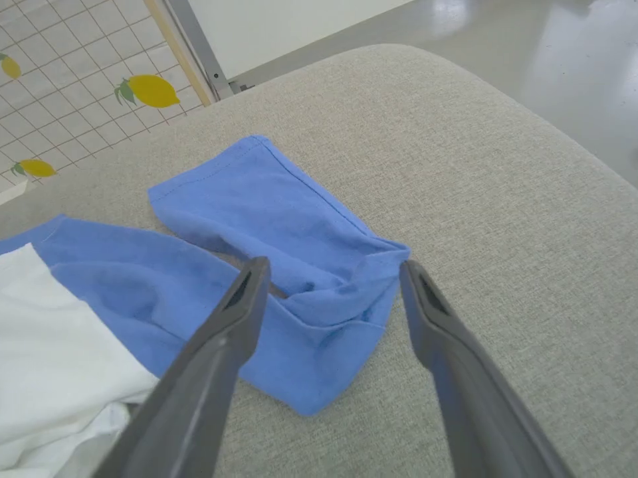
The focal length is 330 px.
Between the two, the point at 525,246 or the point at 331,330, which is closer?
the point at 331,330

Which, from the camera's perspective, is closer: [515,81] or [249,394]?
[249,394]

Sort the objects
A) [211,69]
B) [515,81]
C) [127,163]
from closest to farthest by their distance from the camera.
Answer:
[127,163], [515,81], [211,69]

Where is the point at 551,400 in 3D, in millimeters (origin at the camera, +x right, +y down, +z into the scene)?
(104, 72, 142)

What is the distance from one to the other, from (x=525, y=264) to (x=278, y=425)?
0.504 ft

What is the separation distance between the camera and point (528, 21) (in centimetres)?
92.5

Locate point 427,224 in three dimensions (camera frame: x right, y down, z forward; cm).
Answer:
(6.8, -0.9, 20.3)

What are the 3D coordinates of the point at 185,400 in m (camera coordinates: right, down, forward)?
(-0.026, 0.031, 0.063)

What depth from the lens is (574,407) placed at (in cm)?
13.9

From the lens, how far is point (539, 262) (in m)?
0.179

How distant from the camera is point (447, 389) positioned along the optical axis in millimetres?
73

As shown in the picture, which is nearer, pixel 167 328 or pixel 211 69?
pixel 167 328

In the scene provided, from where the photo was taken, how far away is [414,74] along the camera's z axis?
30.3 cm

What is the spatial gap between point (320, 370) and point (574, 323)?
127 mm

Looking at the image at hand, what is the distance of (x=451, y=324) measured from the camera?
81 mm

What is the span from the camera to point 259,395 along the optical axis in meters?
0.160

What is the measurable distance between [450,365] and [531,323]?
4.67 inches

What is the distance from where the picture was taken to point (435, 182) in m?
0.221

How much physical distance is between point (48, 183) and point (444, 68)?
0.411 metres

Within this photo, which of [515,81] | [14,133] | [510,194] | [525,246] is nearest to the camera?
[525,246]

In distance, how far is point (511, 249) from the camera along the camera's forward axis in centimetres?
18.6

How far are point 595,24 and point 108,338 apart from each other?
126.8 cm

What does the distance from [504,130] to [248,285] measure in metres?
0.238
